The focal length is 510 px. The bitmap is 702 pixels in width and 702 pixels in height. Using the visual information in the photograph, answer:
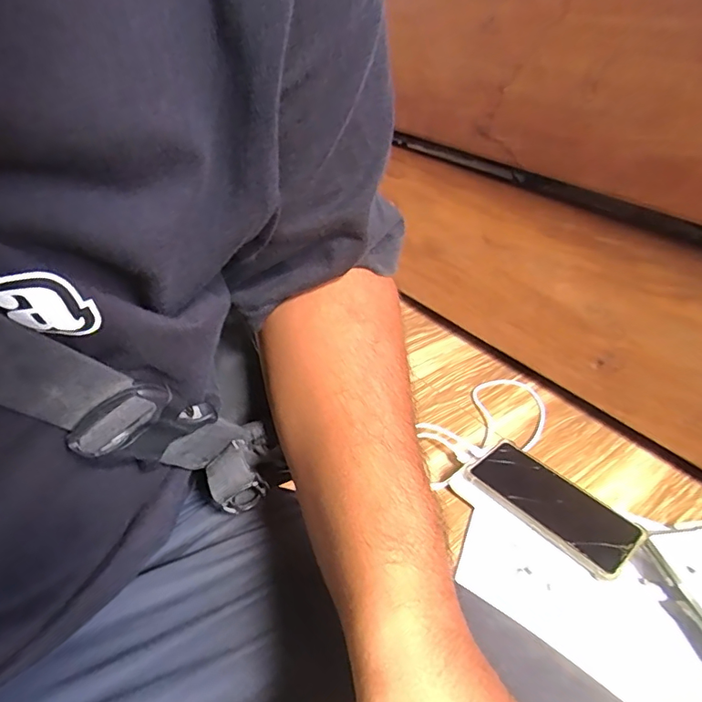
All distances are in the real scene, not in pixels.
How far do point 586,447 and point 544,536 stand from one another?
196 millimetres

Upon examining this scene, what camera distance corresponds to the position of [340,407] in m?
0.244

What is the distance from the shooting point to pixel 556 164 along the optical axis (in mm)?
580

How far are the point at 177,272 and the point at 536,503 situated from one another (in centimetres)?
44.9

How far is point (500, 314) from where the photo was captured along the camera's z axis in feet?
2.519

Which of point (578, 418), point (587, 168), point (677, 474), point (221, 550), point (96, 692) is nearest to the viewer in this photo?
point (96, 692)

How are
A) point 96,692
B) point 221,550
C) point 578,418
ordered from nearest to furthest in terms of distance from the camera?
point 96,692, point 221,550, point 578,418

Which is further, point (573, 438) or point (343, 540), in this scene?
point (573, 438)

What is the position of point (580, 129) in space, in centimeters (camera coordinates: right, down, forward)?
(24.6, -23.8, 55.0)

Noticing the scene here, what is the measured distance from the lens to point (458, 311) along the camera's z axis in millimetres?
830

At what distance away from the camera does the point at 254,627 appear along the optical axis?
269 mm

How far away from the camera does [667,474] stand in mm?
626

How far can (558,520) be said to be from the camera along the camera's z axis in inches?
19.78

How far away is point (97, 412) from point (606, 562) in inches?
17.81

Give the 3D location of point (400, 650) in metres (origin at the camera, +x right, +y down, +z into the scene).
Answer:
(0.016, 0.097, 0.167)

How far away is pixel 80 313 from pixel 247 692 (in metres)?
0.193

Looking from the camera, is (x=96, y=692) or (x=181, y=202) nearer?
(x=181, y=202)

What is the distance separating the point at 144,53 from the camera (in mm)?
153

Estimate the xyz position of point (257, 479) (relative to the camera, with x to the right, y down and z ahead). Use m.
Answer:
(-0.057, 0.078, 0.311)

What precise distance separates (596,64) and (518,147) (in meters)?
0.121

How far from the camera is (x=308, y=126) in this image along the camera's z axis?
8.64 inches

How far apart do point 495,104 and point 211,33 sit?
0.574m

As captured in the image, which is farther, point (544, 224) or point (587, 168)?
point (544, 224)
